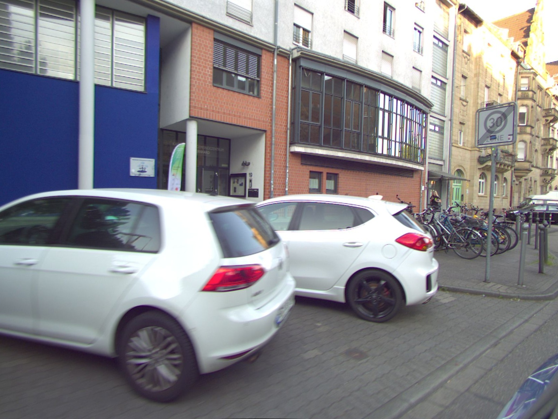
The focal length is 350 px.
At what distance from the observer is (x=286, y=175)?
15.7 meters

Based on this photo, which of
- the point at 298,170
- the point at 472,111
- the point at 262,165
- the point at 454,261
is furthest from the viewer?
the point at 298,170

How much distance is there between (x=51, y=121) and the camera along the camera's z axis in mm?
10294

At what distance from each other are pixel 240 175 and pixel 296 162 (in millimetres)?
2702

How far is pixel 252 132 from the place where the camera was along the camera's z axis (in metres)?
15.4

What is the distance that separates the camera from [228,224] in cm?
262

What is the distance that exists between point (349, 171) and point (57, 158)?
1350 cm

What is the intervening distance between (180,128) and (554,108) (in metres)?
49.0

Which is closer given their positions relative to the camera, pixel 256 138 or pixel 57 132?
pixel 57 132

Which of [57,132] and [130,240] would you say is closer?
[130,240]

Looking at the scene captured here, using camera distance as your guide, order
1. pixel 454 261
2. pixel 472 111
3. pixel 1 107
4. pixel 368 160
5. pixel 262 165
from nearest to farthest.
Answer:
pixel 472 111 → pixel 454 261 → pixel 1 107 → pixel 262 165 → pixel 368 160

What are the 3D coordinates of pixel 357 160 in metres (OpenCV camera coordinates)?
(4.30, -2.60, 19.25)

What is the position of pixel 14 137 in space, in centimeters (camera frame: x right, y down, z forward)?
(-781, -205, 982)

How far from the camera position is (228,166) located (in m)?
17.0

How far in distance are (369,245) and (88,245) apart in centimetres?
307

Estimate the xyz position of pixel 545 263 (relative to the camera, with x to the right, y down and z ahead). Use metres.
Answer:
(5.95, 1.15, 8.05)

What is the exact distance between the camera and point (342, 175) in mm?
18408

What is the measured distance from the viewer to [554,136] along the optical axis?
44155mm

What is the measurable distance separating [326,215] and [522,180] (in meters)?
43.8

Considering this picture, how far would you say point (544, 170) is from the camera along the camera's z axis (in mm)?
44987

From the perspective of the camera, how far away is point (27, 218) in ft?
9.40

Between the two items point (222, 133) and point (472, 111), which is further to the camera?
point (222, 133)

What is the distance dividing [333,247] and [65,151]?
983 centimetres
